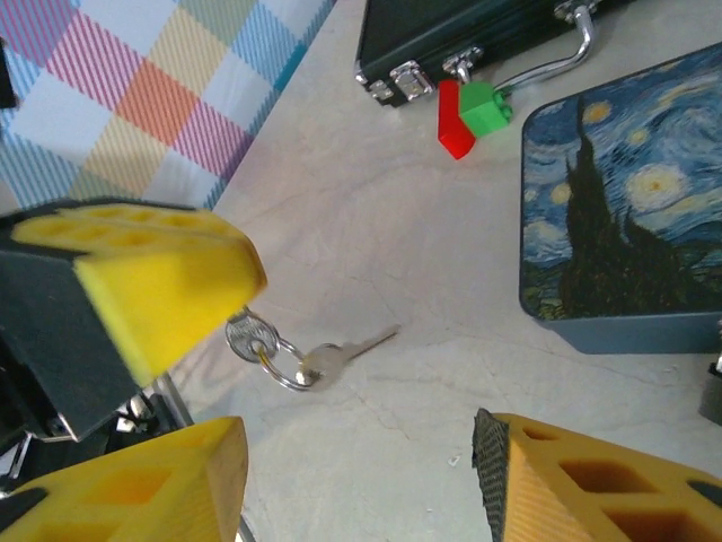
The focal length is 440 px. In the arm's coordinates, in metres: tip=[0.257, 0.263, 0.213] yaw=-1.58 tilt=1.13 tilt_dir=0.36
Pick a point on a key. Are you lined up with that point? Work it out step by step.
Key: pixel (344, 353)
Going straight down, the gripper lands at: (598, 498)
Offset right in the image ~ -0.172 m
Offset up in the image ~ 0.121 m
Image right, in the arm's axes = (cos(yaw), sin(yaw)) = (cos(-1.58), sin(-1.58)) = (-0.009, -1.000)
Image up, in the arm's axes = (-sin(yaw), cos(yaw)) = (1.000, -0.009)
Move = offset right * image right + offset up * image up = -0.172 * (-0.009, -1.000) + 0.121 * (1.000, -0.009) = (0.123, 0.171) m
Goal = tip + move = (0.257, 0.263) + (0.123, 0.171) = (0.380, 0.434) m
Length of the move = sqrt(0.123**2 + 0.171**2) = 0.211 m
Lined up (within 0.02 m)? 0.211 >= 0.02, so no
